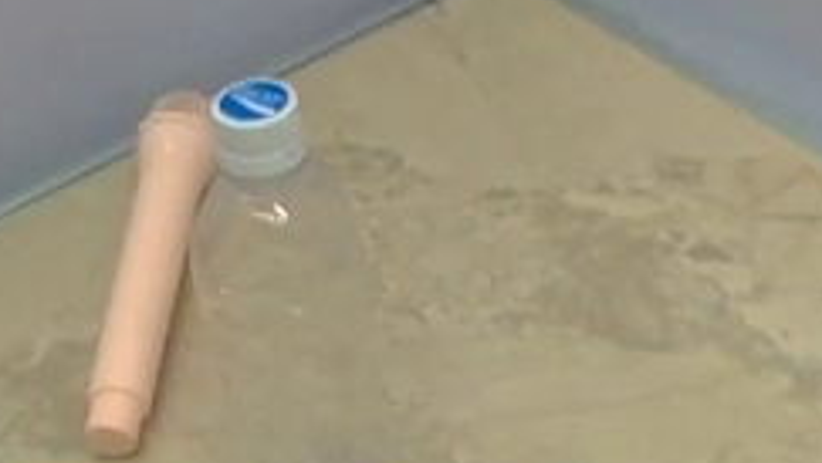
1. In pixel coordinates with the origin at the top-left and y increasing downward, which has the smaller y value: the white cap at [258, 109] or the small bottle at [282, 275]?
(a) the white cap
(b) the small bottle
a
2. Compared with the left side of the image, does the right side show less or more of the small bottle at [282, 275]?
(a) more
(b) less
b
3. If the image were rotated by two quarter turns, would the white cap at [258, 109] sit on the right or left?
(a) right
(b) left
a
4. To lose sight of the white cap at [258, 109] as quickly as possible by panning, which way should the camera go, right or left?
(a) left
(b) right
b
